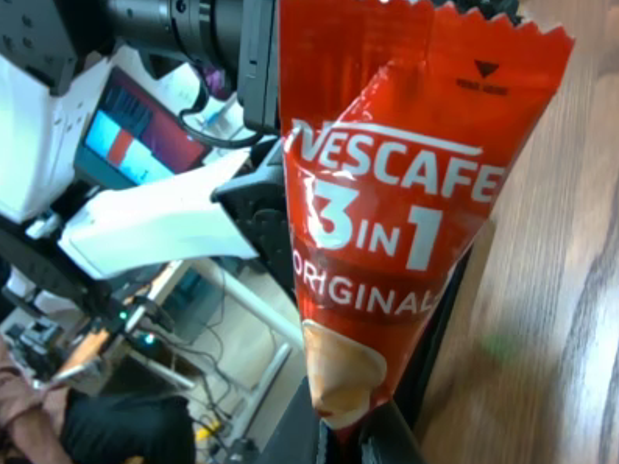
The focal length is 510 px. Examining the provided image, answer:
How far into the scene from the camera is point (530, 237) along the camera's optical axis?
0.328 m

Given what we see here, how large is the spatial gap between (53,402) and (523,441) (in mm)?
1136

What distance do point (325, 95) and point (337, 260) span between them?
0.022m

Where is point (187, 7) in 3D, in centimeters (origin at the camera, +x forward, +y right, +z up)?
(22.6, -5.4, 10.1)

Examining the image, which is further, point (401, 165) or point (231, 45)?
point (231, 45)

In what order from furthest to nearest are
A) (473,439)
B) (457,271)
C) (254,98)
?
1. (457,271)
2. (473,439)
3. (254,98)

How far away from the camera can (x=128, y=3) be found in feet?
0.809

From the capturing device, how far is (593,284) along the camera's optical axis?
0.852ft

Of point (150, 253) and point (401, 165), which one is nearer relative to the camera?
point (401, 165)

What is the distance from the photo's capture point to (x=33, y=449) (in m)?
1.047

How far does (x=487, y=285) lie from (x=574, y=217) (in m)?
0.070

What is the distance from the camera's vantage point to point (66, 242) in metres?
0.416

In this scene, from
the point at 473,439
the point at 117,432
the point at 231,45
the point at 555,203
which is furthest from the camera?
the point at 117,432

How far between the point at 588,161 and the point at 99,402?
1153 mm

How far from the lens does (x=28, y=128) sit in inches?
13.22

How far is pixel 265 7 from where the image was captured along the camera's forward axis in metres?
0.162

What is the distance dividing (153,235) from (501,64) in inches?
13.23

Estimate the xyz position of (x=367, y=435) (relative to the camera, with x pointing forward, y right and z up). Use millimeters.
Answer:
(70, 8, -28)

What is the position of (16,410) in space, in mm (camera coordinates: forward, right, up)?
(1055, -581, -355)

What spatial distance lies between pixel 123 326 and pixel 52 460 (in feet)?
1.241

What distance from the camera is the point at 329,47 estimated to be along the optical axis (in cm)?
6.3

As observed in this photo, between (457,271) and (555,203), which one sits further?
(457,271)

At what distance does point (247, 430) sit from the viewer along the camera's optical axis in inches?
81.03
